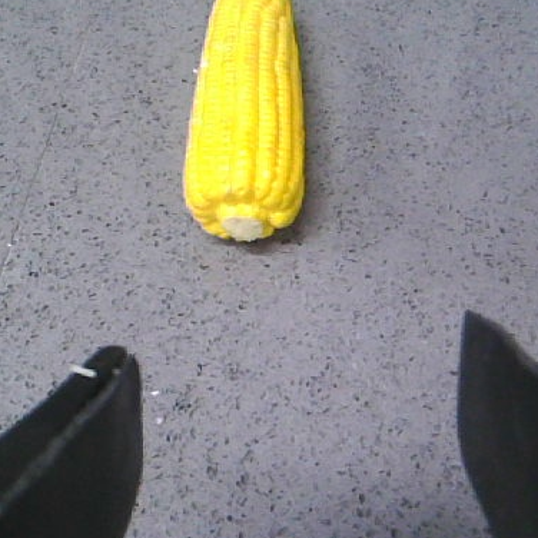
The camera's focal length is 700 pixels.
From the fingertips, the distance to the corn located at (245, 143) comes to 0.178m.
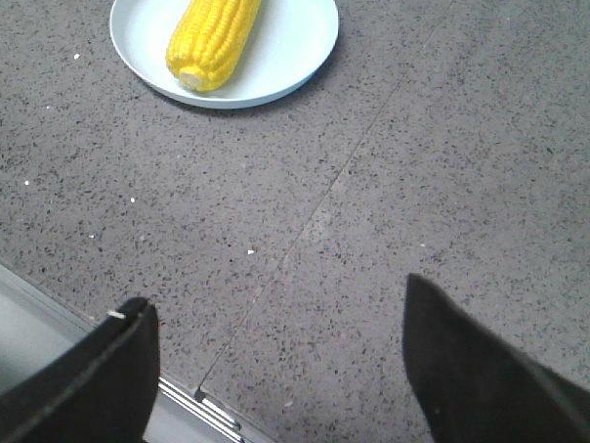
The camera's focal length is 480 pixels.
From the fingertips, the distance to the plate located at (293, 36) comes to 0.336m.
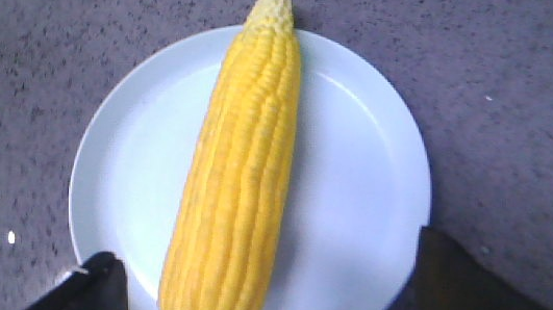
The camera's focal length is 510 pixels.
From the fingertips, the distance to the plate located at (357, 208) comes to 0.158m.
